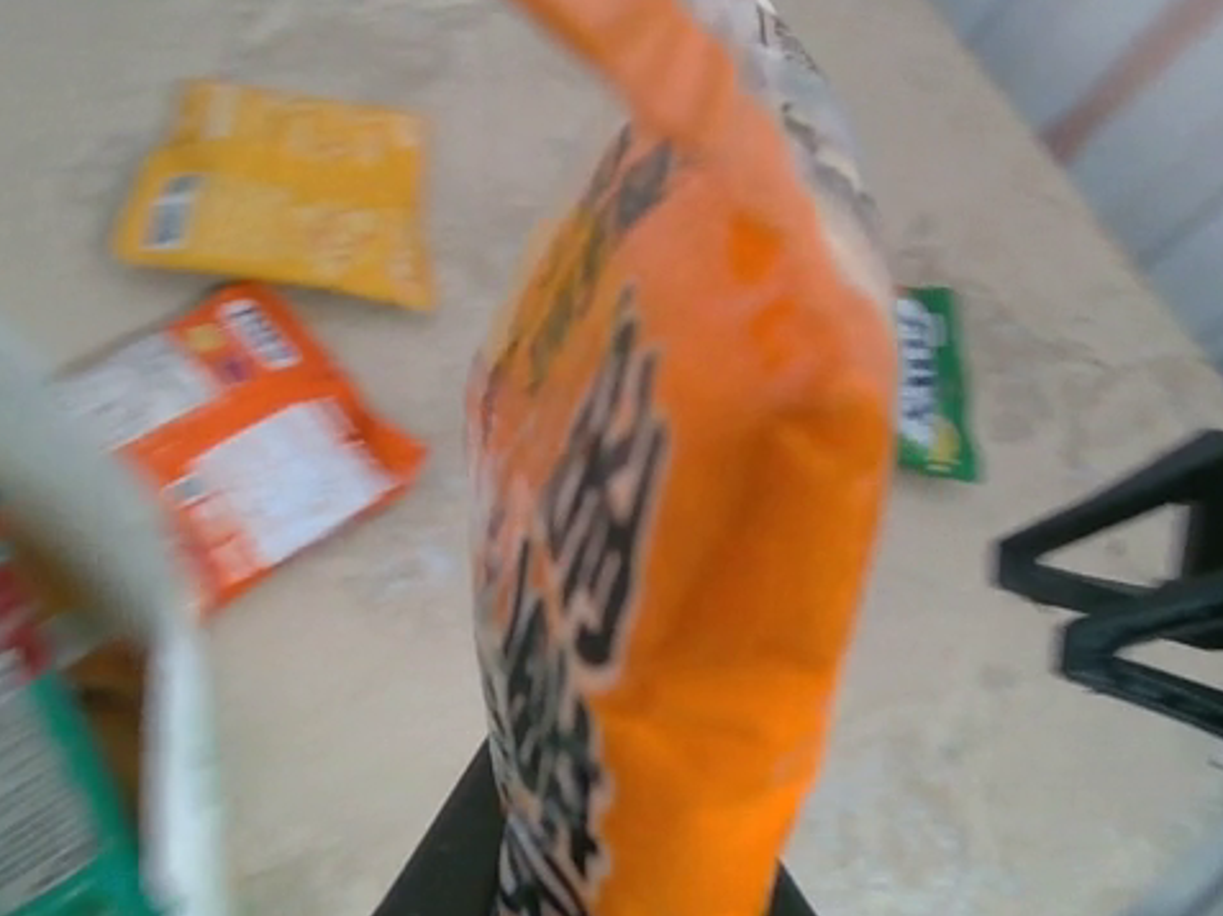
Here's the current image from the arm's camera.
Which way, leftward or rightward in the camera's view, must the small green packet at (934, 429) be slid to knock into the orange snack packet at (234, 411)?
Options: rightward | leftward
leftward
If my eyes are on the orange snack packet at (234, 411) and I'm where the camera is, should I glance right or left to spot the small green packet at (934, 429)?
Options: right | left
right
